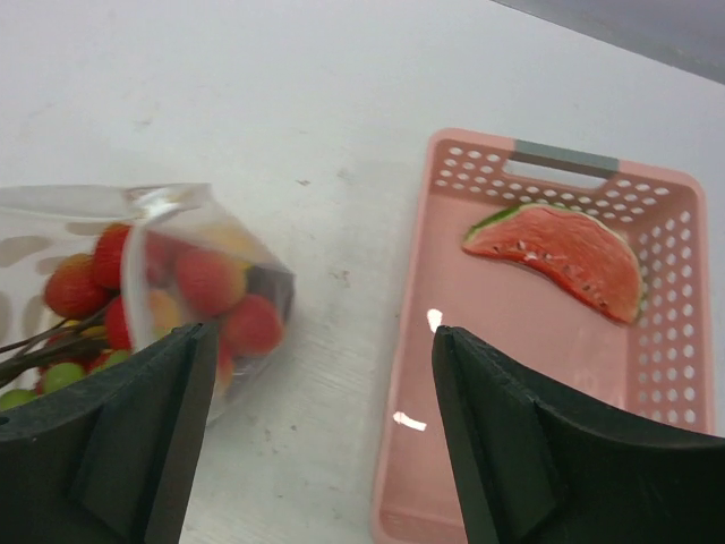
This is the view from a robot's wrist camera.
**I want to know how far the spot at (436, 69) is from the camera. Give it in inches. Leave out the unit.**
19.5

**Report the depth value at the spot at (676, 401). Give it in inches. Leave out the unit.**
13.7

**At what distance from the camera does the spot at (523, 243) appear in inches? Leave out the unit.**
16.5

**What's the distance between the spot at (523, 243) and the spot at (99, 502) in inches? Leave out the unit.**
15.4

